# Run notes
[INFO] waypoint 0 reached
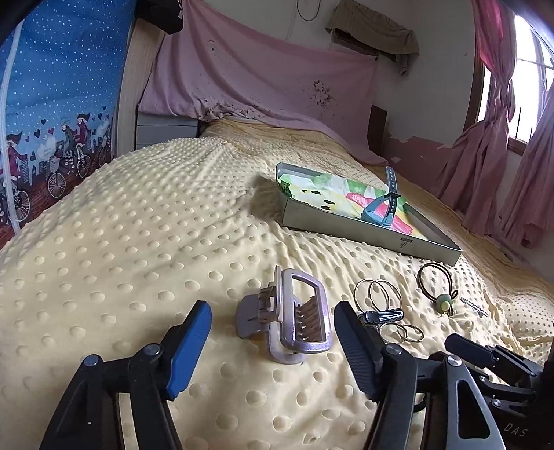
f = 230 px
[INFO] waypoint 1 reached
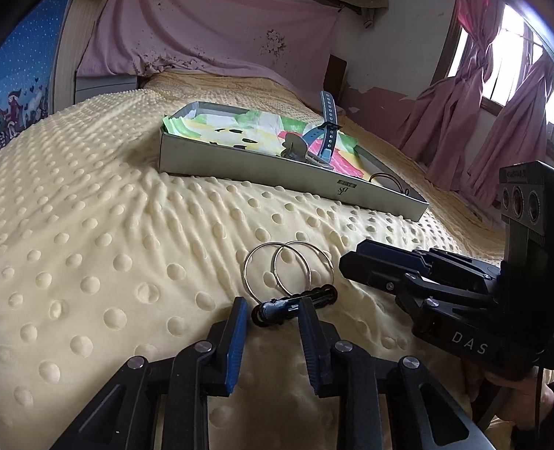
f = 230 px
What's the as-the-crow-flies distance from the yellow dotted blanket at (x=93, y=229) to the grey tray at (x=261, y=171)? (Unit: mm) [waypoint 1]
about 141 millimetres
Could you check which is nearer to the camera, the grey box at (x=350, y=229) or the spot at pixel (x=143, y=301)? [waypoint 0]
the spot at pixel (x=143, y=301)
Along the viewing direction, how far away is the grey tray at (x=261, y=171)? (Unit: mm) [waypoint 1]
about 194 millimetres
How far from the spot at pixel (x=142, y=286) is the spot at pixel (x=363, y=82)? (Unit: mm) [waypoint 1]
about 1888 millimetres
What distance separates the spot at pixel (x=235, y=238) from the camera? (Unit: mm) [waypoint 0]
about 219 millimetres
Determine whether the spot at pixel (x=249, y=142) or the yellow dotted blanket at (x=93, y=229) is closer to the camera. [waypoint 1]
the yellow dotted blanket at (x=93, y=229)
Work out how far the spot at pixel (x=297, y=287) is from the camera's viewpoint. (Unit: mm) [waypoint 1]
about 133 millimetres
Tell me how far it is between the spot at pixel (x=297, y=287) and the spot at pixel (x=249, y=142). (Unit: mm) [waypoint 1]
about 230 millimetres
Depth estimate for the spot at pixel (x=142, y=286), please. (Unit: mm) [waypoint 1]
about 92 millimetres
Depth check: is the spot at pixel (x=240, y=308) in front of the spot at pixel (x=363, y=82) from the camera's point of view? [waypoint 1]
yes
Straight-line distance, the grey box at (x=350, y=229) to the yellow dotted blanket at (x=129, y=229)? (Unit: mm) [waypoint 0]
about 248 millimetres
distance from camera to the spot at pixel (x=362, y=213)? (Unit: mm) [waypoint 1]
about 231 millimetres
